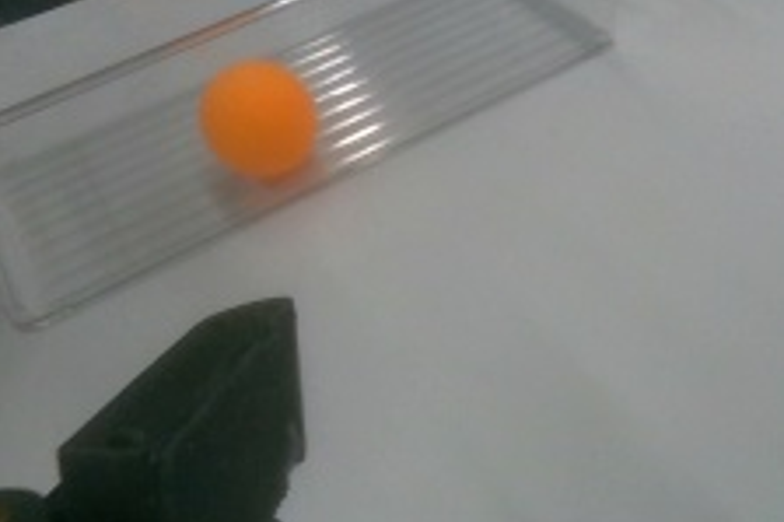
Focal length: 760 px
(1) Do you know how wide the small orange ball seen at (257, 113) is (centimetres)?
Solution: I'd say 3.7 cm.
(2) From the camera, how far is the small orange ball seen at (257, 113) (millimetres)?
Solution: Roughly 249 mm from the viewpoint.
